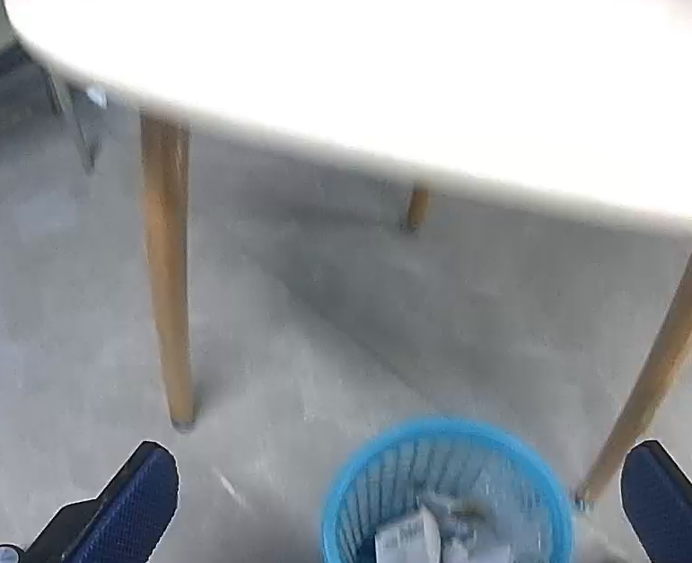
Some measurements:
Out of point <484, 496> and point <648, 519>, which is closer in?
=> Point <648, 519>
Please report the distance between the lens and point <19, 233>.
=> Roughly 116.0 centimeters
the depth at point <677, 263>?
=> Roughly 117.6 centimeters
